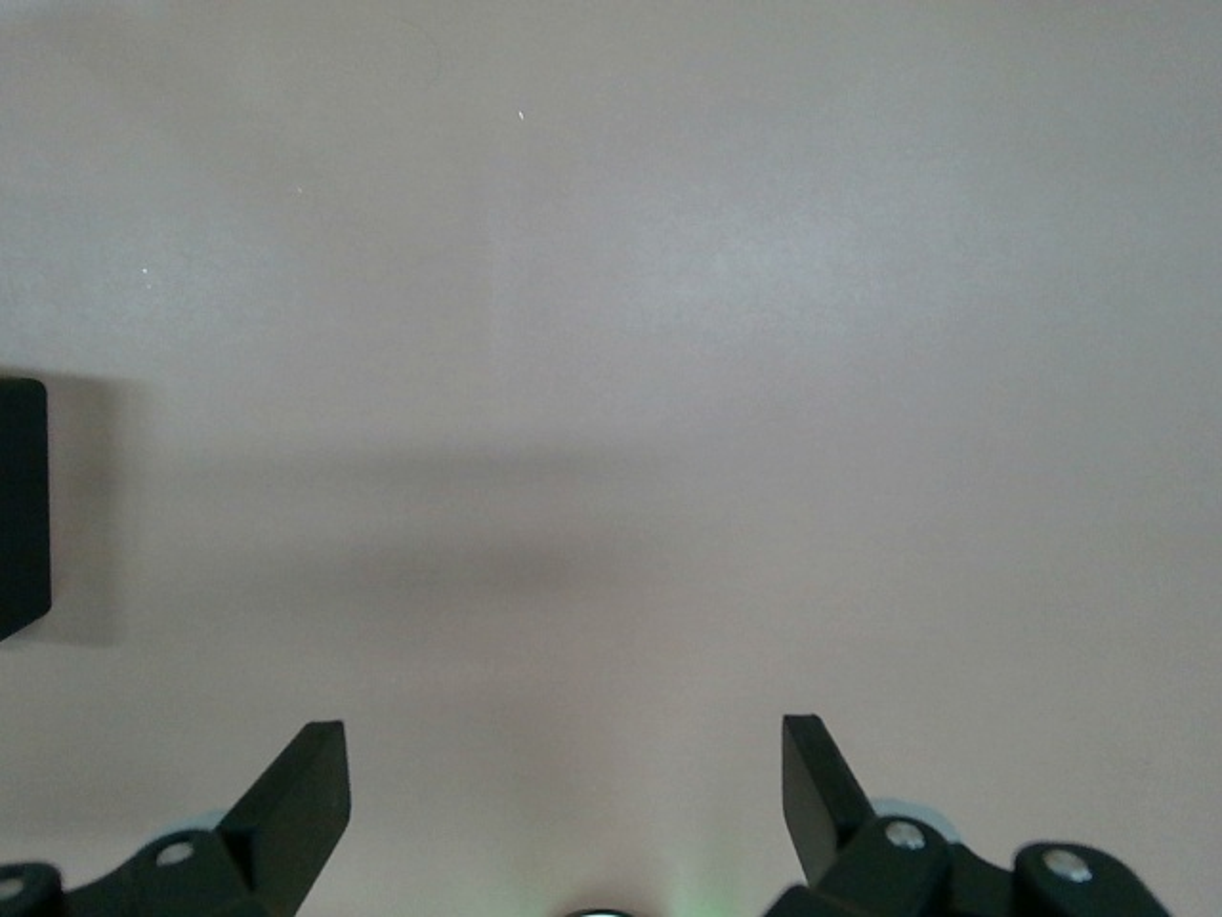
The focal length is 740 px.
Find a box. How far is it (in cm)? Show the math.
Location: (18, 509)
Edge pixels: (25, 379), (25, 625)
Span in pixels = 625 - 379 = 246 px
Actual span: about 21.8 cm
Distance from the camera = focal length * actual span / span in pixels = 740 * 21.8 / 246 = 65.6 cm
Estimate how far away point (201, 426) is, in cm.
65.3
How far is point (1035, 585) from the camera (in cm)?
64.7
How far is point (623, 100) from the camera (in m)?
0.597
